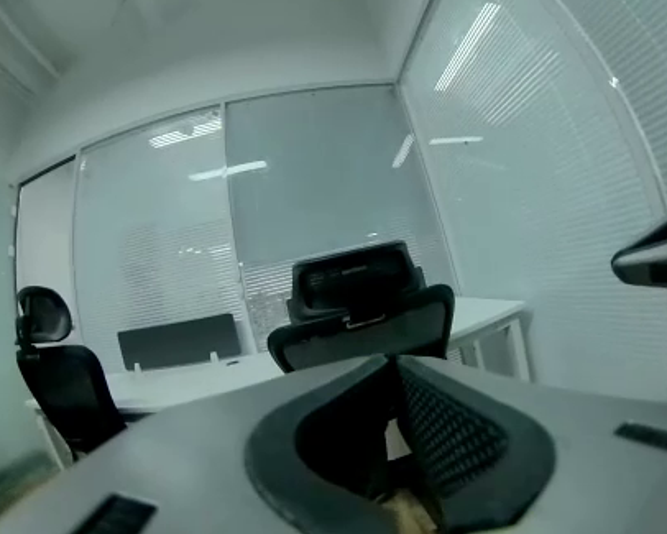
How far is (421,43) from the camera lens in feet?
3.473

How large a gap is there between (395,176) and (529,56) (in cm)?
103.8

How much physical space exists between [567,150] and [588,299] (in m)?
0.515

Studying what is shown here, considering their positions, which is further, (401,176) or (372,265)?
(401,176)

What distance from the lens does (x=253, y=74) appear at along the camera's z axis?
1.508m

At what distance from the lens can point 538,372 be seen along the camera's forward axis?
871 millimetres

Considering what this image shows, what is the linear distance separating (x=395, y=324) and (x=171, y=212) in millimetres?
1497

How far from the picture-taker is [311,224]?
1462mm

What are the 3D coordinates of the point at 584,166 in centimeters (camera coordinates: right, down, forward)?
(73.6, -28.7, 46.4)

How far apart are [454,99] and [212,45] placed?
1951 millimetres

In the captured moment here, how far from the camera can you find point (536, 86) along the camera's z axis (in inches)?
20.38

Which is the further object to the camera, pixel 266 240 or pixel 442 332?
pixel 266 240

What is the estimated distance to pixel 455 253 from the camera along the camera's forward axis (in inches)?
54.26

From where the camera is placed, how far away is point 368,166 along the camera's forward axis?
148.9cm

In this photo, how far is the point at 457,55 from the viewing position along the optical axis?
825 mm

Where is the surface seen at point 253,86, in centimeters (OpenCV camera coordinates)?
(-62.4, -124.8, 150.4)

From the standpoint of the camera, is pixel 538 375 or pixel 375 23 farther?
pixel 375 23

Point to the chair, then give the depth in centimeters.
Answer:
(358, 306), 60.1 centimeters
